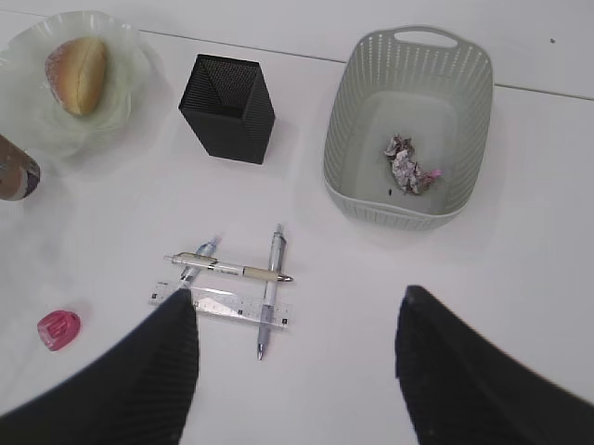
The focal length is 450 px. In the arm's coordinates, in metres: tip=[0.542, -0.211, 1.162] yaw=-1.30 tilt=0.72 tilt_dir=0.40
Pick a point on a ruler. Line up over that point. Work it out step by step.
Ruler: at (211, 301)
Going straight down, the gripper lands at: (330, 330)
Gap right in the image ≈ -0.132 m
Gap up in the image ≈ 0.033 m
Image right, in the arm's axes = (cos(yaw), sin(yaw)) = (cos(-1.30), sin(-1.30)) = (0.267, -0.964)
Image up, in the arm's axes = (-sin(yaw), cos(yaw)) = (0.964, 0.267)
Move = gap right × image right + gap up × image up = -0.132 × (0.267, -0.964) + 0.033 × (0.964, 0.267) = (-0.003, 0.136) m
New position = tip + move = (0.542, -0.211) + (-0.003, 0.136) = (0.539, -0.075) m
Length of the move = √((-0.003)² + 0.136²) = 0.136 m
Lined up already (within 0.02 m)? 0.136 ≥ 0.02, so no
